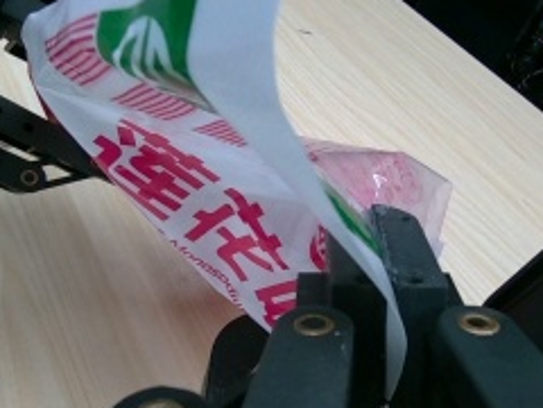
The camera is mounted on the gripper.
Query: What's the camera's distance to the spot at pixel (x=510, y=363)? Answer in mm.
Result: 60
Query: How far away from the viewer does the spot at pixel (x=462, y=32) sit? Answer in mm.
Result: 1516
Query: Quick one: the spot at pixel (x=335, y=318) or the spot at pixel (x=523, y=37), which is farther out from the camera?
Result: spot at pixel (x=523, y=37)
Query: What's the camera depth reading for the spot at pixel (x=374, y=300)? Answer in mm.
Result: 78
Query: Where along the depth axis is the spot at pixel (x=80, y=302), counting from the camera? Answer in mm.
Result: 242
